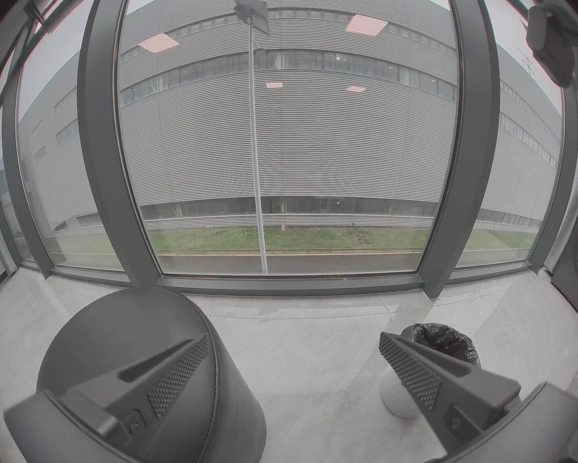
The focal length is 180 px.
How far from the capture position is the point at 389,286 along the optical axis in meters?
0.769

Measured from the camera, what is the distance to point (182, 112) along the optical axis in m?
0.503

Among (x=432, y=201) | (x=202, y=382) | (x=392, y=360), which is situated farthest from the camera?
(x=432, y=201)

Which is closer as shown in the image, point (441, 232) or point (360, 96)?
point (360, 96)

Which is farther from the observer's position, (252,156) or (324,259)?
(324,259)

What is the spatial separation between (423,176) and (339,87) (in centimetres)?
45.8

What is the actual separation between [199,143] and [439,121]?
34.62 inches

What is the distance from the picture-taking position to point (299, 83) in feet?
1.584

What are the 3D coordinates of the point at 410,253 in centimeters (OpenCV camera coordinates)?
(58.9, 10.1, 77.2)

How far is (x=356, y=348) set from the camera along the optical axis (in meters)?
0.548

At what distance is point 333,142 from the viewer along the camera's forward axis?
56.7cm

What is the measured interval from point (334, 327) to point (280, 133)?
0.720 meters

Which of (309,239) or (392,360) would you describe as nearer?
(392,360)

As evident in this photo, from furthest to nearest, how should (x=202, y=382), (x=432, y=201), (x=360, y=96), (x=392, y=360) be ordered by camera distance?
(x=432, y=201), (x=360, y=96), (x=202, y=382), (x=392, y=360)

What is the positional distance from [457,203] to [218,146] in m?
0.921

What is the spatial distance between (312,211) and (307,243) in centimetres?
14.0

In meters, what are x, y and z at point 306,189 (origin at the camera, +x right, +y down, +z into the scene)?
(0.061, -0.150, 0.640)

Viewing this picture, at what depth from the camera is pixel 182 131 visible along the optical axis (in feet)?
1.751

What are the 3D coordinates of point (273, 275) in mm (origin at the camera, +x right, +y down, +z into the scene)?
(-72, 199, 817)

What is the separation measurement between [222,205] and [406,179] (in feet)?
2.335

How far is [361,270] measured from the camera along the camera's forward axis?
0.812 meters

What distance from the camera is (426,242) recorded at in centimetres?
73.7

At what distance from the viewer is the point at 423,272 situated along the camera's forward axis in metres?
0.773
